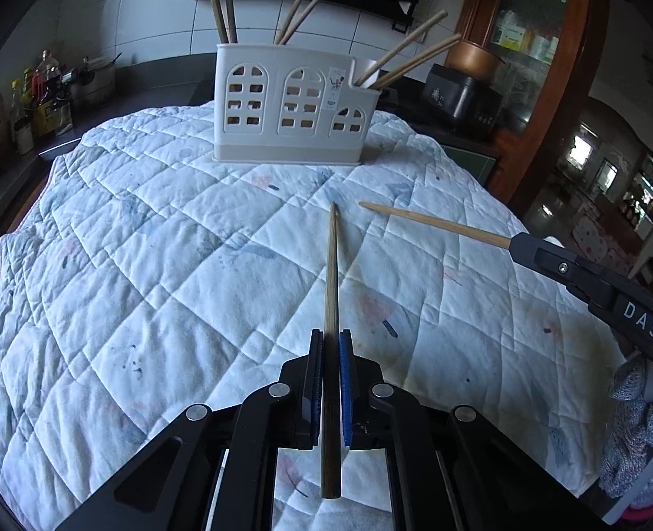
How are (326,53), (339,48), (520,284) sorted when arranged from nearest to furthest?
(326,53) < (520,284) < (339,48)

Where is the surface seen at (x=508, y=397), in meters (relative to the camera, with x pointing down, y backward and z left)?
(0.097, -0.146, -0.134)

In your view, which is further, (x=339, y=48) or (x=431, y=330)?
(x=339, y=48)

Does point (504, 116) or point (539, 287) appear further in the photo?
point (504, 116)

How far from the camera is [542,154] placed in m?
0.746

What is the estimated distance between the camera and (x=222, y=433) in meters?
0.065

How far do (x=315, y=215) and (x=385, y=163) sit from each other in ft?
0.608

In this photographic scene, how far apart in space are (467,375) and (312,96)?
300mm

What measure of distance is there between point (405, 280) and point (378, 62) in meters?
0.228

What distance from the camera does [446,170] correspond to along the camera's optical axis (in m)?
0.406

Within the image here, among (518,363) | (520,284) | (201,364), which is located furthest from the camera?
(520,284)

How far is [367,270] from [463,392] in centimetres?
11.7

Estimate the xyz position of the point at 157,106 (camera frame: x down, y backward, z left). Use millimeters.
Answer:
(-423, -512, 451)

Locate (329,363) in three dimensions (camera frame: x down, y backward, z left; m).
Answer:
(0.043, -0.112, -0.001)

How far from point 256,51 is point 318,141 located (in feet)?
0.439

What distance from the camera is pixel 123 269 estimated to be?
16.1cm

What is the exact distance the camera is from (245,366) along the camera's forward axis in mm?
138

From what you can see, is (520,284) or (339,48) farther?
(339,48)

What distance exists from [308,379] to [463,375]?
0.418 ft

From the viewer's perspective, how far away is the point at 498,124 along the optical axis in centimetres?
86.6

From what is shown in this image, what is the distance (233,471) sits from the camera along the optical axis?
45 mm

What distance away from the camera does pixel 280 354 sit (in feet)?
0.486

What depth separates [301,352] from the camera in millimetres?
152
